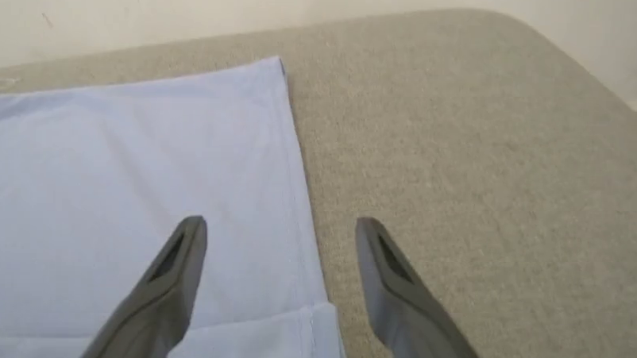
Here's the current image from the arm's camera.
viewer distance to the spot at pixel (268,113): 29 centimeters
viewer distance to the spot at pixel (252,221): 22 centimeters
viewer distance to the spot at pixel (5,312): 19 centimeters
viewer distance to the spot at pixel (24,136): 28 centimeters
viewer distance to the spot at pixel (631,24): 63 centimeters
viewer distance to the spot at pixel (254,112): 29 centimeters
